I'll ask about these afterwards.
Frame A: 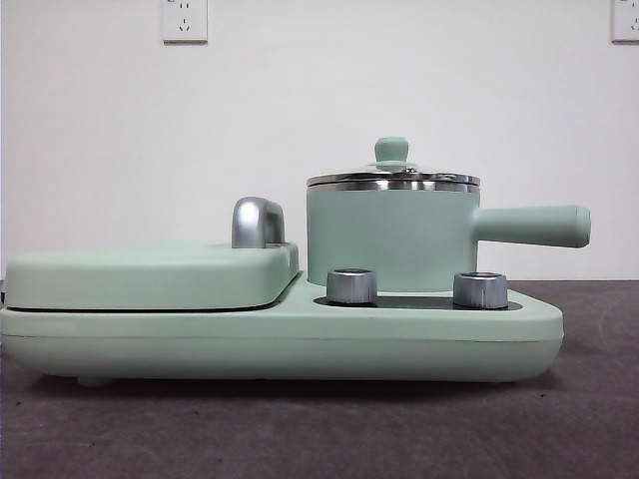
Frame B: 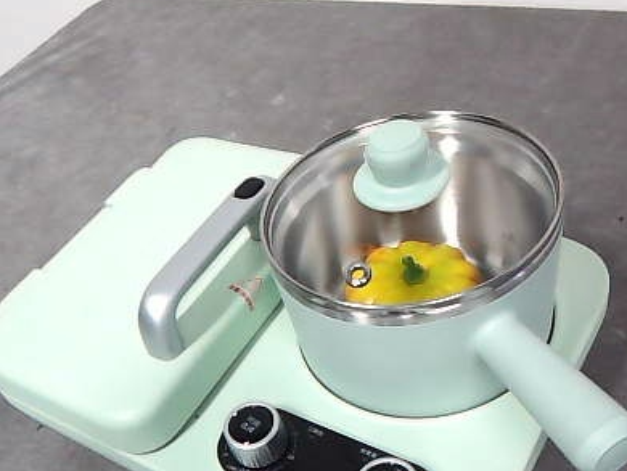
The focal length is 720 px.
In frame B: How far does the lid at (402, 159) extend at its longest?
15.5 centimeters.

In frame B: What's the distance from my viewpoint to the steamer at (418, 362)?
36.7 centimeters.

